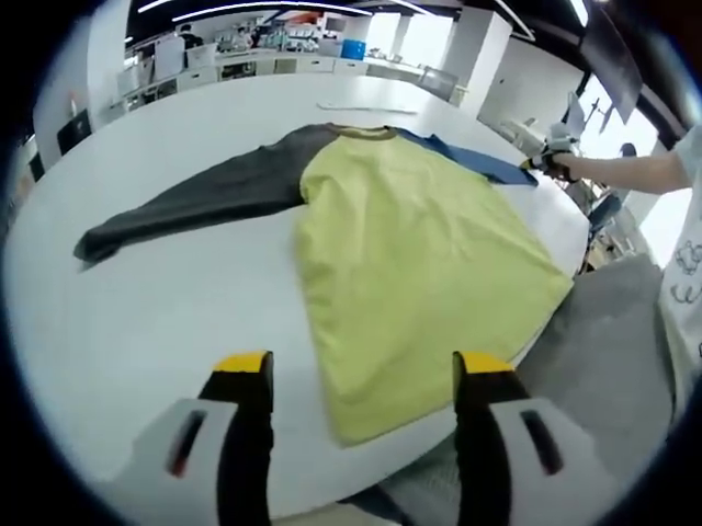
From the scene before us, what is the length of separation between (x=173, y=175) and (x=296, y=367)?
30.3cm

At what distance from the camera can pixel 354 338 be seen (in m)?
0.163

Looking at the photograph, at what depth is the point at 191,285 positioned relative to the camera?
0.517 feet

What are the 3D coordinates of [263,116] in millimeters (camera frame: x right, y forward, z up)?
(-198, 377, 285)

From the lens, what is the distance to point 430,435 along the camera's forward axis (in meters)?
0.127

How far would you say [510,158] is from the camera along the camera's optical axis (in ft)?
1.828

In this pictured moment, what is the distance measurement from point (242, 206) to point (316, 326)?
14.9 centimetres

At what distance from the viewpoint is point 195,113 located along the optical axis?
1.225 feet

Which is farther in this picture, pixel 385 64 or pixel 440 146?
pixel 385 64

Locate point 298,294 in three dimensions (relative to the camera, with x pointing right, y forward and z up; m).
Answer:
(-0.049, 0.177, -0.030)

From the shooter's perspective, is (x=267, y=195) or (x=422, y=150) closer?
(x=267, y=195)

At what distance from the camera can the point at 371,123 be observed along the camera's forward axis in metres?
0.431

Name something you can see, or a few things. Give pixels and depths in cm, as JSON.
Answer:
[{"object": "white desk", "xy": [165, 307], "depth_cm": 13.9}]

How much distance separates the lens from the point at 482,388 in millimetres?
75

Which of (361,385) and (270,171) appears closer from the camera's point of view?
(361,385)

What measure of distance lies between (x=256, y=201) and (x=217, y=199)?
4.7 centimetres

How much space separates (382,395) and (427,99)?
3.391 ft

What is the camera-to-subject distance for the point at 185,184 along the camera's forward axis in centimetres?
22.2
